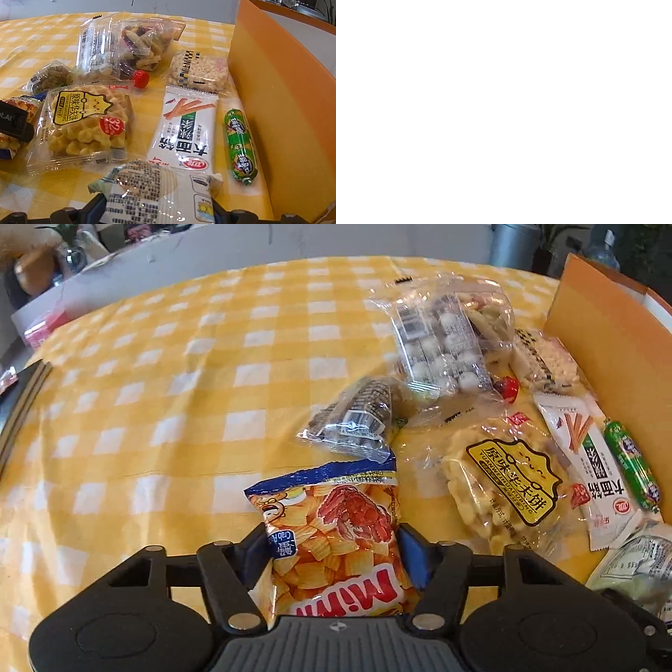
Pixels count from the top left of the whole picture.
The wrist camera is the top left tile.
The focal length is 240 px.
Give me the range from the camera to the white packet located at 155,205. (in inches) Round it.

4

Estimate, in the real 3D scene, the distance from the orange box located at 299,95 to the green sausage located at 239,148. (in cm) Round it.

7

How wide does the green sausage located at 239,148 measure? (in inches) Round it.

1

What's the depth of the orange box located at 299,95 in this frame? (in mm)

148

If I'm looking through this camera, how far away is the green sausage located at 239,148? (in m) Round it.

0.20

